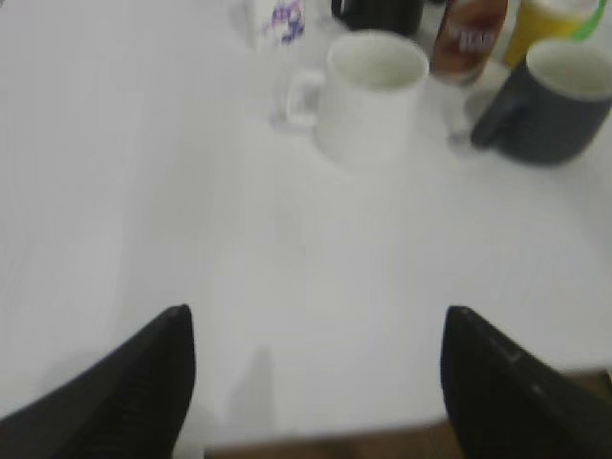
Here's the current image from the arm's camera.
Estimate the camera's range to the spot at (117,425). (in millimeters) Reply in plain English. The range from the camera to the spot at (117,425) is 78 millimetres.
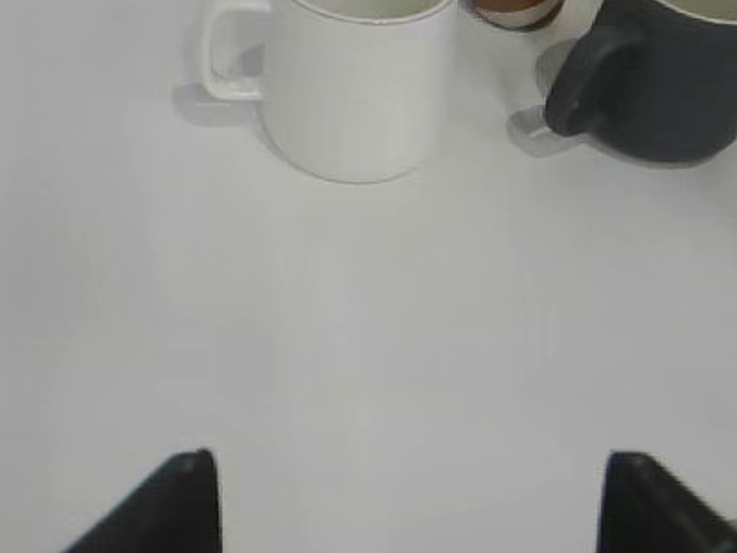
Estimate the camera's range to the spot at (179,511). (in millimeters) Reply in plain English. The range from the camera to the spot at (179,511) is 100 millimetres.
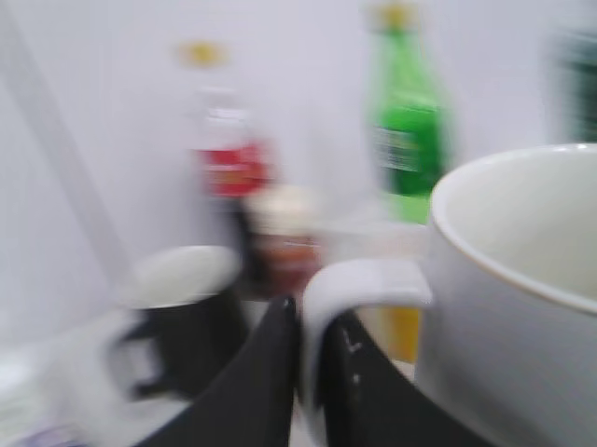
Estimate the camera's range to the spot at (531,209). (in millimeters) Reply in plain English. The range from the camera to the spot at (531,209) is 135 millimetres.
